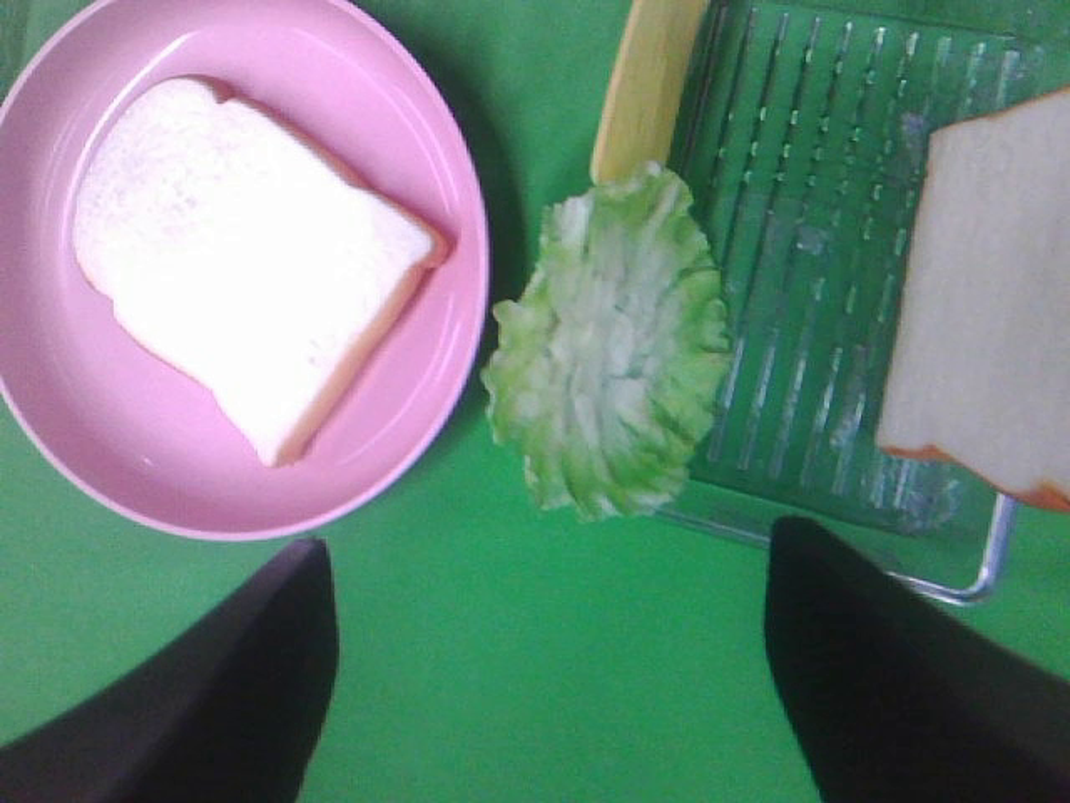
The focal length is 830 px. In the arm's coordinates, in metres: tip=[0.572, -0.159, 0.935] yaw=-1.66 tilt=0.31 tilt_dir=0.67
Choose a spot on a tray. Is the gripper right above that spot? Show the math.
Tray: pixel (811, 109)
Where the gripper would land: (628, 403)
Offset right in the picture ~ 0.057 m
Offset up in the picture ~ 0.101 m
Picture right, in the arm's axes = (cos(yaw), sin(yaw)) = (cos(-1.66), sin(-1.66)) = (-0.089, -0.996)
Picture up, in the arm's axes = (-sin(yaw), cos(yaw)) = (0.996, -0.089)
Move = offset right * picture right + offset up * picture up = 0.057 * (-0.089, -0.996) + 0.101 * (0.996, -0.089) = (0.096, -0.066) m
New position = tip + move = (0.572, -0.159) + (0.096, -0.066) = (0.668, -0.225) m
Distance to move = sqrt(0.096**2 + (-0.066)**2) = 0.116 m
Lined up (within 0.02 m)? 0.116 >= 0.02, so no
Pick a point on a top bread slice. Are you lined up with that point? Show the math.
Top bread slice: pixel (243, 255)
Where the gripper would land: (628, 403)
Offset right in the picture ~ -0.148 m
Offset up in the picture ~ 0.046 m
Picture right, in the arm's axes = (cos(yaw), sin(yaw)) = (cos(-1.66), sin(-1.66)) = (-0.089, -0.996)
Picture up, in the arm's axes = (-sin(yaw), cos(yaw)) = (0.996, -0.089)
Move = offset right * picture right + offset up * picture up = -0.148 * (-0.089, -0.996) + 0.046 * (0.996, -0.089) = (0.059, 0.143) m
New position = tip + move = (0.572, -0.159) + (0.059, 0.143) = (0.631, -0.016) m
Distance to move = sqrt(0.059**2 + 0.143**2) = 0.155 m
Lined up (within 0.02 m)? 0.155 >= 0.02, so no
